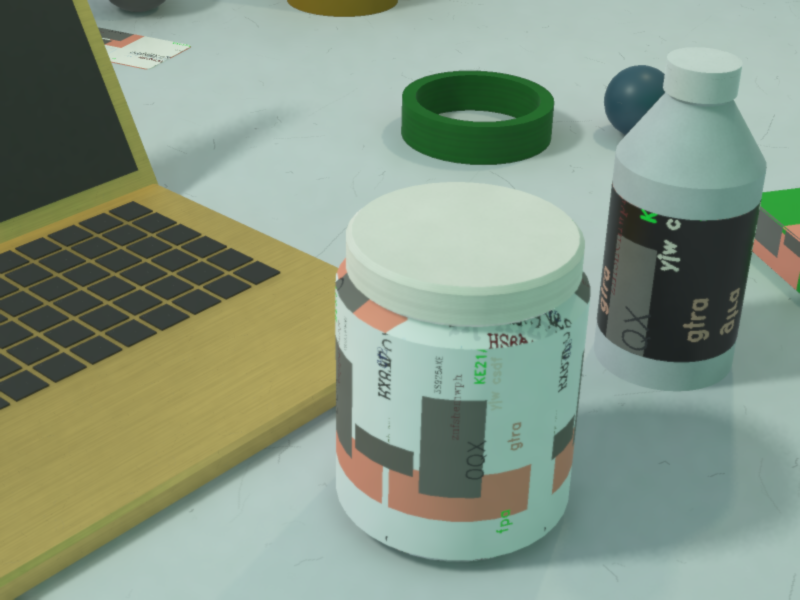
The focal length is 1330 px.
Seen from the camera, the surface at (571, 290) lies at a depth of 17.5 inches.
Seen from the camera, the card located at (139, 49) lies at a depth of 36.9 inches.
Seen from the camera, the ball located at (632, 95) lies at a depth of 31.3 inches.
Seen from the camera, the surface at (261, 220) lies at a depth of 28.1 inches.
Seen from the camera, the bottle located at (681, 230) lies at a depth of 21.3 inches.
